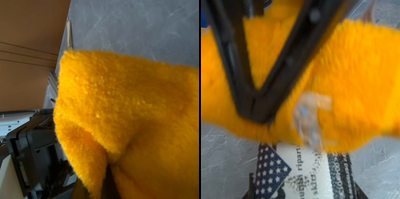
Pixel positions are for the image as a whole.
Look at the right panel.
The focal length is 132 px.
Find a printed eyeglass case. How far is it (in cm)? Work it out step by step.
Position in the image: (305, 175)
Opposite edges: (255, 188), (355, 188)
Size in pixels = 355 - 255 = 100 px
Actual size ≈ 5.5 cm
Depth = focal length · actual size / size in pixels = 132 · 5.5 / 100 = 7.3 cm
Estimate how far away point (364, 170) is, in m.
0.212
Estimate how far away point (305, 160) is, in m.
0.071
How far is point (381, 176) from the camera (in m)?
0.205
